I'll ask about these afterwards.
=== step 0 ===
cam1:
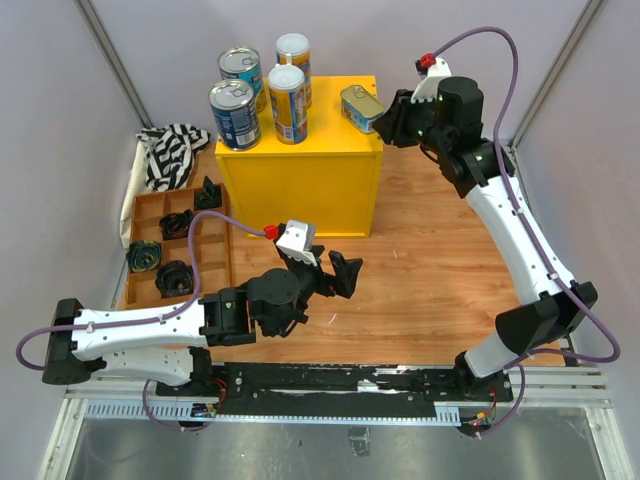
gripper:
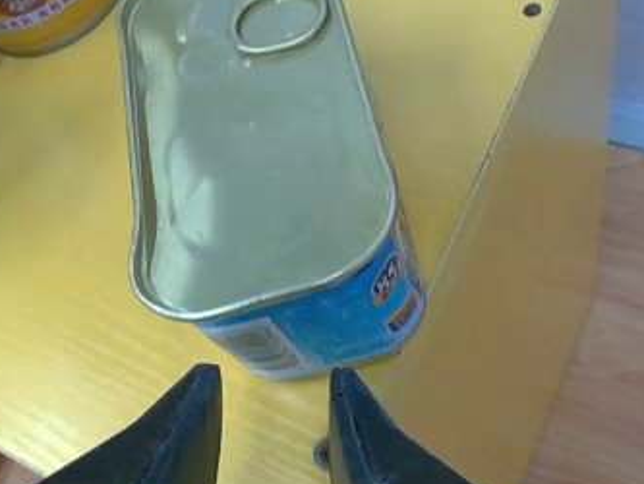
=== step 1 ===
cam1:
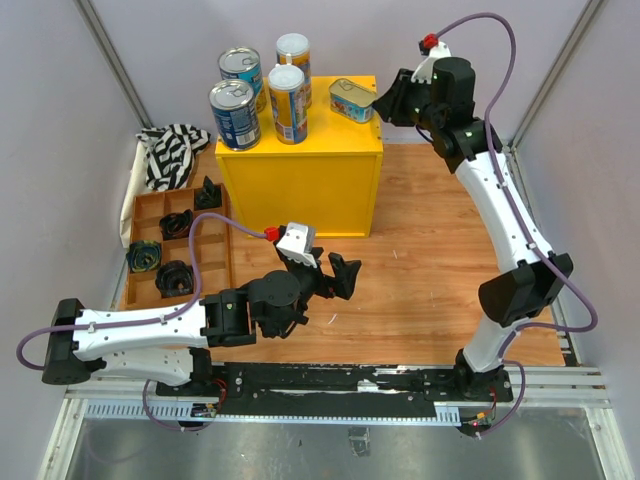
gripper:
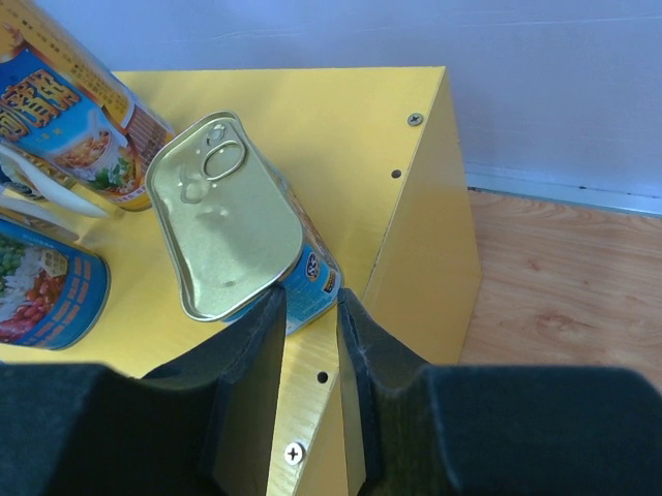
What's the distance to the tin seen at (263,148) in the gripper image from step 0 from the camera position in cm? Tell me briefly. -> Roughly 15.6 cm from the viewpoint.
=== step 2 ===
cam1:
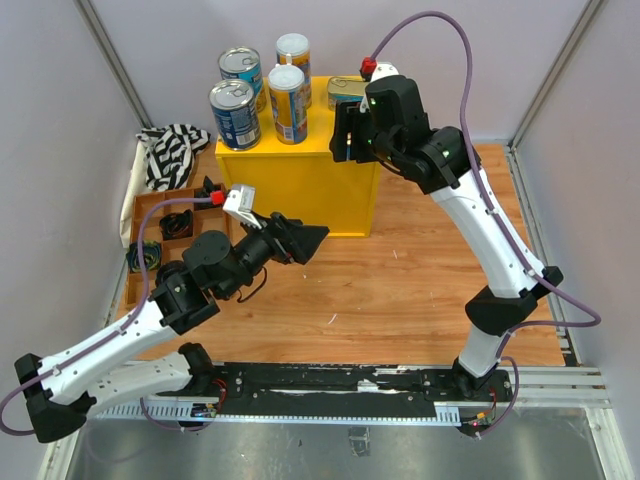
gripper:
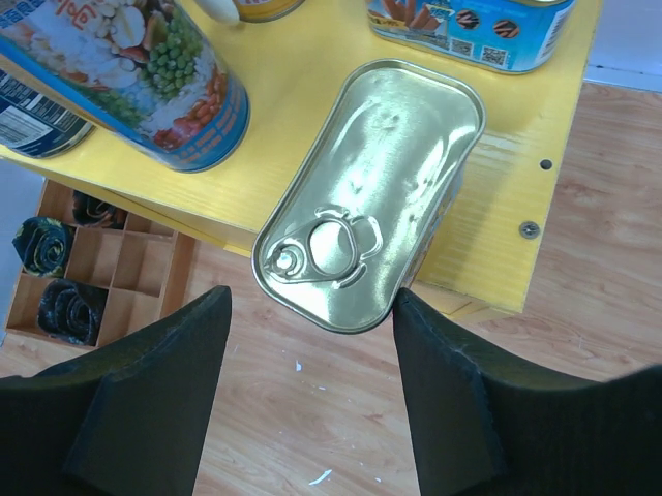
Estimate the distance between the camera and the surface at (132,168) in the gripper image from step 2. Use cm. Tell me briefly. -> Depth: 23.0 cm.
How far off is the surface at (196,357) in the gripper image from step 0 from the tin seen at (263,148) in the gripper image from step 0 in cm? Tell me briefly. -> roughly 6.6 cm
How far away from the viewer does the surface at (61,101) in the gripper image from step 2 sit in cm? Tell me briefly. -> It's about 15.0 cm away.
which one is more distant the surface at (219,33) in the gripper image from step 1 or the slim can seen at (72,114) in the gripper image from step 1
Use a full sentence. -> I think the surface at (219,33) in the gripper image from step 1.
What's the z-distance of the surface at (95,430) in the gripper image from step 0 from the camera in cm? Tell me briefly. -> About 19.4 cm from the camera.
